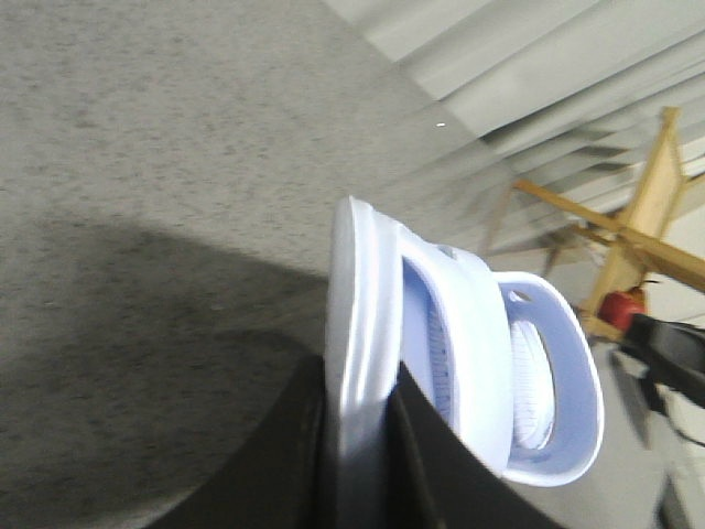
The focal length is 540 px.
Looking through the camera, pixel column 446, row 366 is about 16 cm away.
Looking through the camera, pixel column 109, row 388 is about 20 cm away.
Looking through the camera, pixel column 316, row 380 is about 10 cm away.
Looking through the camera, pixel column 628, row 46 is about 73 cm away.
